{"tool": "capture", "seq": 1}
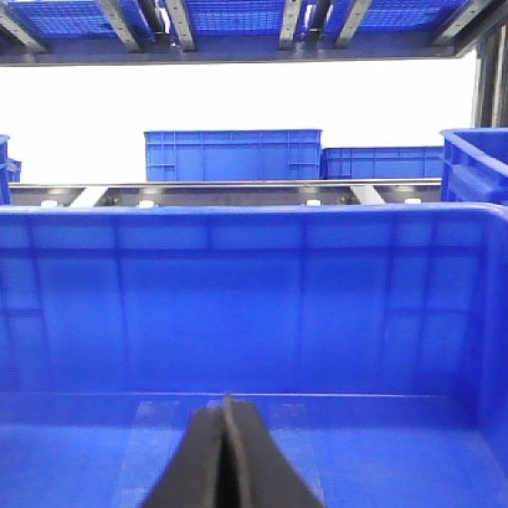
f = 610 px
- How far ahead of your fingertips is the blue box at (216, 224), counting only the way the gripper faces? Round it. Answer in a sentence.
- The forward offset of the blue box at (216, 224) from the gripper's fingertips along the gripper's pointing direction is 34 centimetres.
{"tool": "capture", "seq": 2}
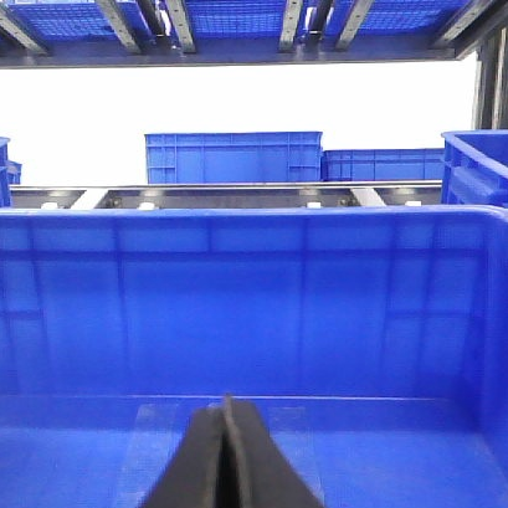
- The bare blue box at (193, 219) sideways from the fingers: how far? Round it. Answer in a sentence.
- Laterally, the bare blue box at (193, 219) lies away from the gripper tips by 2 centimetres to the left.
